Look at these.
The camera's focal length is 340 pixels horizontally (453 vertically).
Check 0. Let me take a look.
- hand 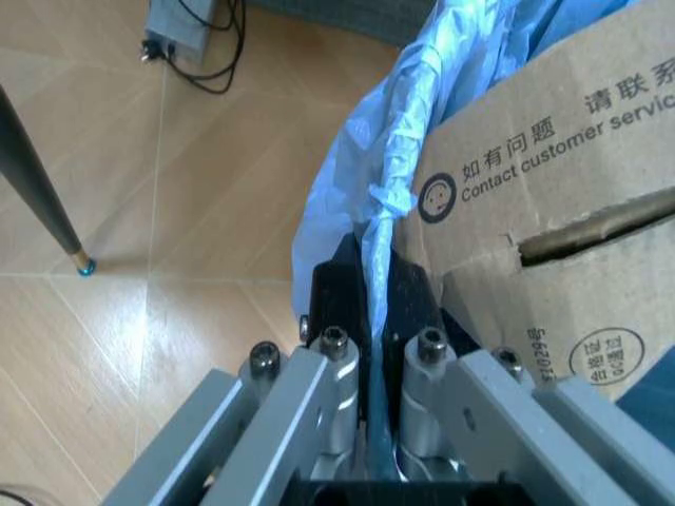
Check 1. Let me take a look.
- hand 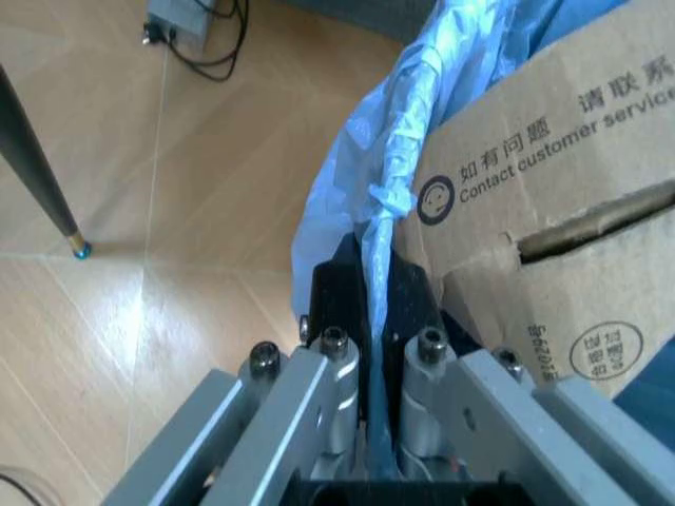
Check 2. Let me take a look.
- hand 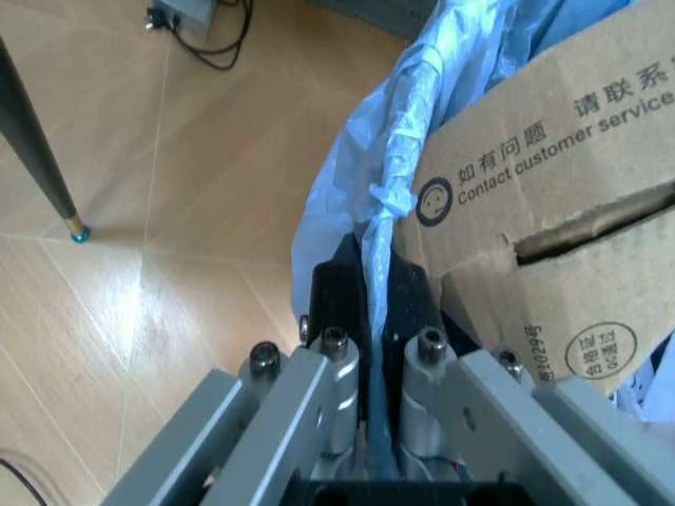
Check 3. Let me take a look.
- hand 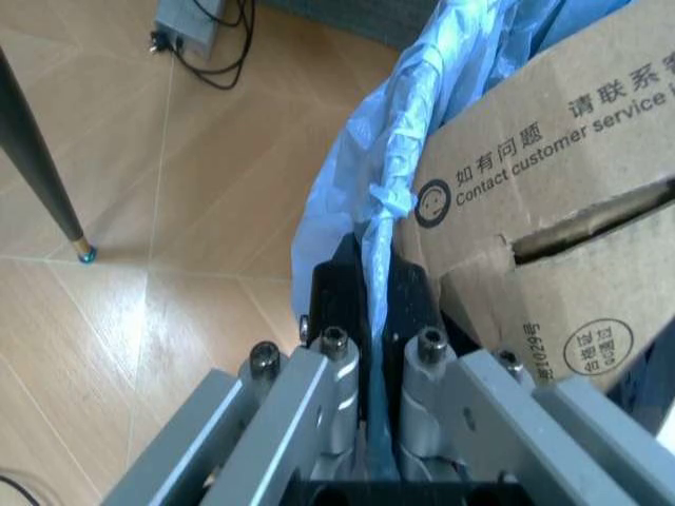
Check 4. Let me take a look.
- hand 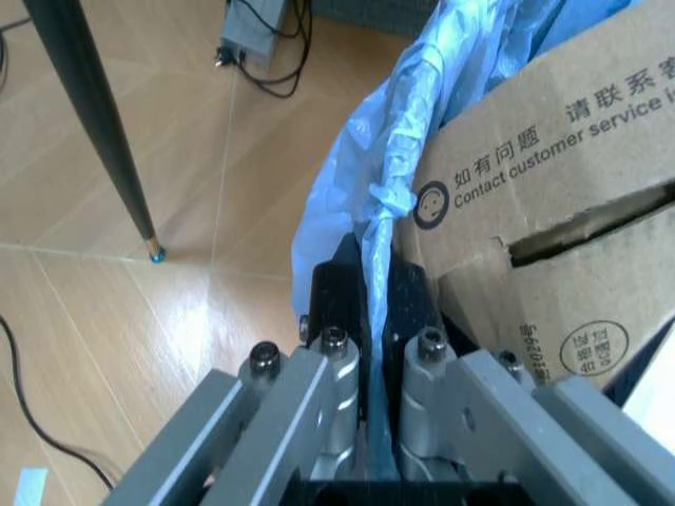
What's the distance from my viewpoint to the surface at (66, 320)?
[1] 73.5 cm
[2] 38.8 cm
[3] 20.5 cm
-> 1
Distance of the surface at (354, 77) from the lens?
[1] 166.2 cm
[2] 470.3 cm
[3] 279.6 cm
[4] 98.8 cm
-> 4
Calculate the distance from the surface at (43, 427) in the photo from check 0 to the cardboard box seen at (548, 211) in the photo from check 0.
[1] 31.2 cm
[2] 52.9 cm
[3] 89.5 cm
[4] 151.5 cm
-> 3
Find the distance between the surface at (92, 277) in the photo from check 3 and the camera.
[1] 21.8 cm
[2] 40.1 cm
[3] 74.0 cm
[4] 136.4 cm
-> 3
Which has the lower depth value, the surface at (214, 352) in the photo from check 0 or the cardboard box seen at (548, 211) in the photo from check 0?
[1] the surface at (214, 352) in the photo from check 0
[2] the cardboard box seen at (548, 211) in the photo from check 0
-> 2
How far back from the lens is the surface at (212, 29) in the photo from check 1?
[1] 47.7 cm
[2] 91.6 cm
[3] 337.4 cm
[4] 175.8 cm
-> 2
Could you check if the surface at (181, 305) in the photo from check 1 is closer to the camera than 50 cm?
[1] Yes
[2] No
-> 2
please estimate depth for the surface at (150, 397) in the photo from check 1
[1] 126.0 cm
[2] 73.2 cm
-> 2
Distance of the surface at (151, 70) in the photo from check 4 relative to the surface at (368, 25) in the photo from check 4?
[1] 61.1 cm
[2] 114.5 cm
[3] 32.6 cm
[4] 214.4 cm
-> 1
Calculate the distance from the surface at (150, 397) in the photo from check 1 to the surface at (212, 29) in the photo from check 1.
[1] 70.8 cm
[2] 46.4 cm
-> 1
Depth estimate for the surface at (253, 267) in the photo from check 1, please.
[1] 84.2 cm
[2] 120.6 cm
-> 1
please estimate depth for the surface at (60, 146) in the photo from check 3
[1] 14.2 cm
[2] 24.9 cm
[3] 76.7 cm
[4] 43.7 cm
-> 3
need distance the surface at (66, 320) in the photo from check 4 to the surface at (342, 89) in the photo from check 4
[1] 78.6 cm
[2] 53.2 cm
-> 1
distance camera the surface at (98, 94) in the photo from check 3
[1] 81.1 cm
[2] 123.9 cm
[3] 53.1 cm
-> 1
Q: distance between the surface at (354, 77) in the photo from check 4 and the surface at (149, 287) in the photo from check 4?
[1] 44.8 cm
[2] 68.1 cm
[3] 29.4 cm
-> 2
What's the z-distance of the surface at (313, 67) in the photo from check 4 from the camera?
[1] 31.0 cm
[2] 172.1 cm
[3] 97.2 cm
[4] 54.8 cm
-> 3
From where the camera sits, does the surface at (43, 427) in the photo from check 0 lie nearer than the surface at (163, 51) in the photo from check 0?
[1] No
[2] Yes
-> 2
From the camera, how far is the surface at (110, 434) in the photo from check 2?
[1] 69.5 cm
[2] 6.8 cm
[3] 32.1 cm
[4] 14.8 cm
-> 1
